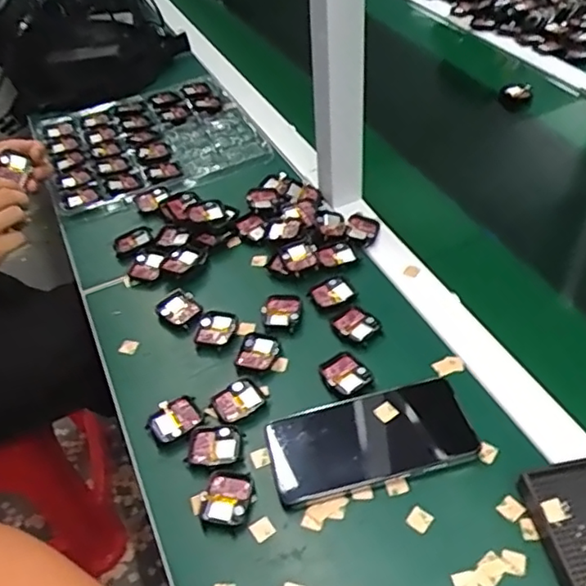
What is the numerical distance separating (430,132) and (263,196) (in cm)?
22.3

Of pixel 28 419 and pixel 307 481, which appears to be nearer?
pixel 307 481

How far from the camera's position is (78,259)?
0.725m

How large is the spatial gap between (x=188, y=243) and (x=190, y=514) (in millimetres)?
316

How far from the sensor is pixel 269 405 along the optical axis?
0.538 meters

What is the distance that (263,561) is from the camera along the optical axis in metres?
0.443

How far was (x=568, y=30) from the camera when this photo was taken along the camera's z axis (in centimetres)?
100.1

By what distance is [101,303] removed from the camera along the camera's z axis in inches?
25.80

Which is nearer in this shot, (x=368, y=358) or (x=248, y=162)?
(x=368, y=358)

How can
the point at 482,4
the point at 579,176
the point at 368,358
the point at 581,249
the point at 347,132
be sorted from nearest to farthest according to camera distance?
the point at 368,358, the point at 347,132, the point at 579,176, the point at 581,249, the point at 482,4

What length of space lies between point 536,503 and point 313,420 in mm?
181

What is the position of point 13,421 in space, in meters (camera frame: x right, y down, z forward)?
(-0.366, 0.169, 0.797)

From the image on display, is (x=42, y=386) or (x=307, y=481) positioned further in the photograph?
(x=42, y=386)

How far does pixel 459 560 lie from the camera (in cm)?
43.1

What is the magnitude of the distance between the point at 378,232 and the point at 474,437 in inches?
10.70

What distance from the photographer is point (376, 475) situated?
1.565 feet

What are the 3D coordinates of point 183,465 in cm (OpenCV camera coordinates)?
(-9.0, 14.3, 50.3)

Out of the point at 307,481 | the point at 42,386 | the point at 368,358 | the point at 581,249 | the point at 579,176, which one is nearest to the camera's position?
the point at 307,481

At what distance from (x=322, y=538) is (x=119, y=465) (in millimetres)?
984

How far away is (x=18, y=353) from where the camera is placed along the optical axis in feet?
2.561

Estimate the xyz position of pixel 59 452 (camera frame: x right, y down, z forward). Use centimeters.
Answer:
(-43.4, 29.5, 112.9)

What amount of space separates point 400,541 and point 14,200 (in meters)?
0.569

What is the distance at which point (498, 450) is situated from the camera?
1.608 feet
